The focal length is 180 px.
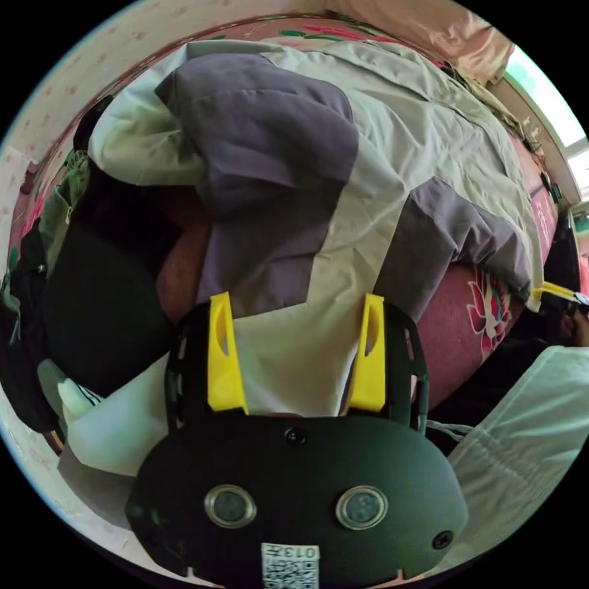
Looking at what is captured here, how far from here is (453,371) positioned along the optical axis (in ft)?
0.541

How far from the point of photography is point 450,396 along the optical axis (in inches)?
6.47

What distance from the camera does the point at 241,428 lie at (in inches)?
1.87

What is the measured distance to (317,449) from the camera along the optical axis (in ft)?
0.139

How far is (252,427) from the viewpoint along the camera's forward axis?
0.158 feet

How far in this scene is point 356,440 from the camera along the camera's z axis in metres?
0.044

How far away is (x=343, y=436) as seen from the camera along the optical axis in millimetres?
45

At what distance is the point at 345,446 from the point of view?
42 millimetres

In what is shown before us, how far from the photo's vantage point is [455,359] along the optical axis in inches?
6.50
